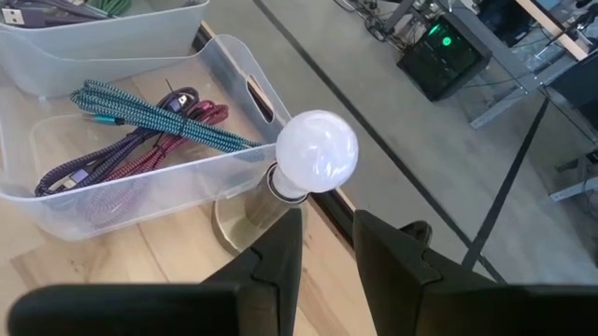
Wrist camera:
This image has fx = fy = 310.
**Lateral offset direction of the white bin at (49, 136) relative to the TCP: left or right?
A. left B. right**
A. left

**Please report the distance between the fingertips and the white bulb lamp at (312, 168).
A. 37 centimetres B. 5 centimetres C. 9 centimetres D. 19 centimetres**
C. 9 centimetres

**If the gripper moves 14 centimetres in the direction it points, is it still short of the light bulb at (316, 143), or not?
A. No B. Yes**
A. No

**what's the forward distance to the white bin at (49, 136) from the fingertips along the gripper's axis
A. 23 centimetres B. 16 centimetres**
B. 16 centimetres

